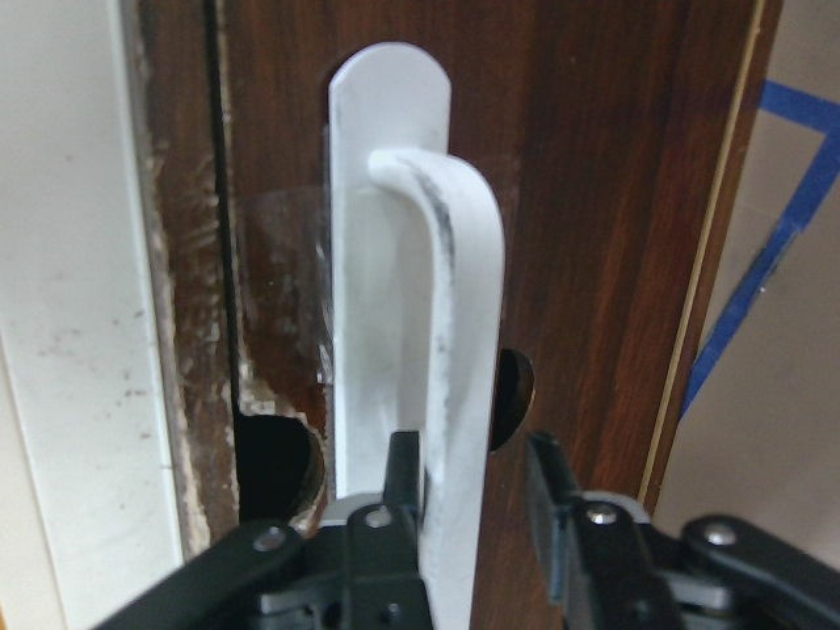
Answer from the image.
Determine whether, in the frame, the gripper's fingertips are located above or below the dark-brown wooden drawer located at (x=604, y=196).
Below
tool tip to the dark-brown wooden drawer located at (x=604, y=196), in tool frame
Right by 4.1 cm, up by 6.7 cm, forward by 4.5 cm
